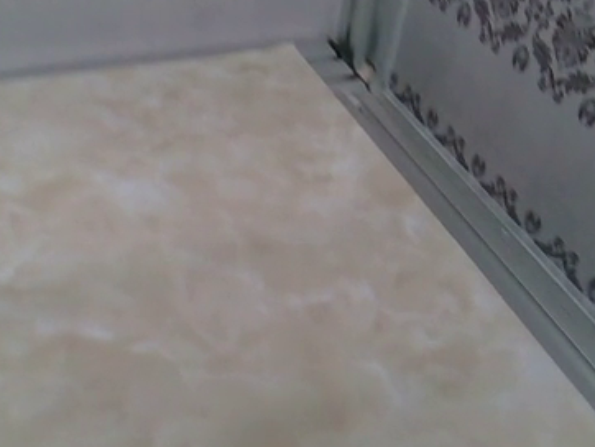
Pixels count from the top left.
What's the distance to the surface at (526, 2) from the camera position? roughly 38.2cm
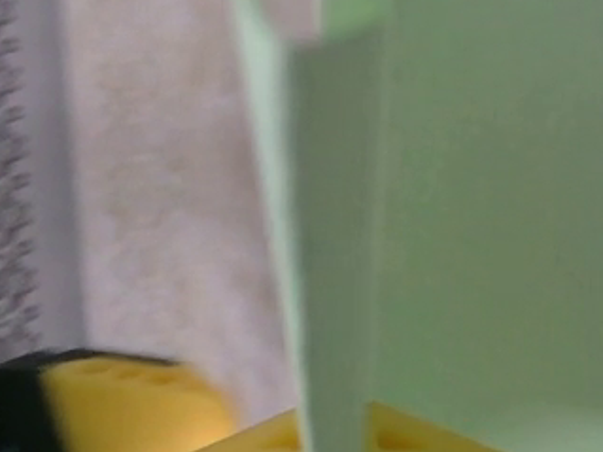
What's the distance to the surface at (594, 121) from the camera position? roughly 13.8cm
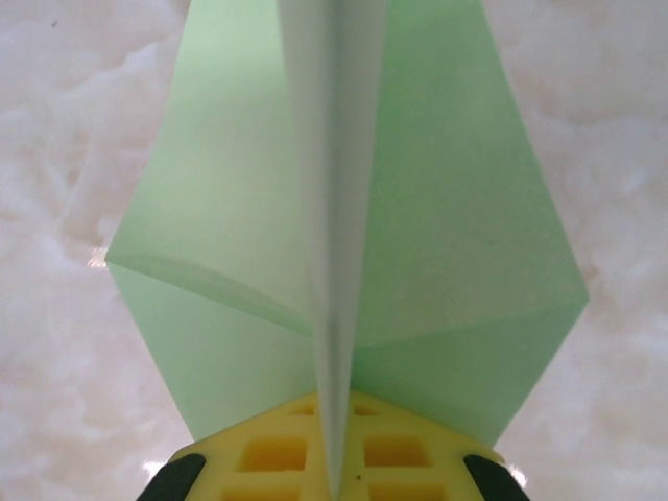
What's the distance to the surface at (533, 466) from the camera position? roughly 13.1cm
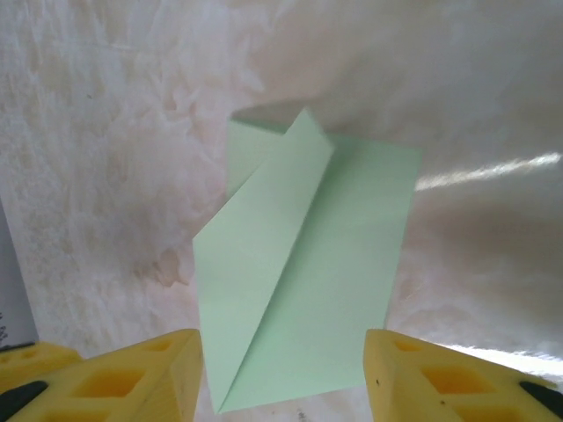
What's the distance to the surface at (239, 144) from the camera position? roughly 17.1cm
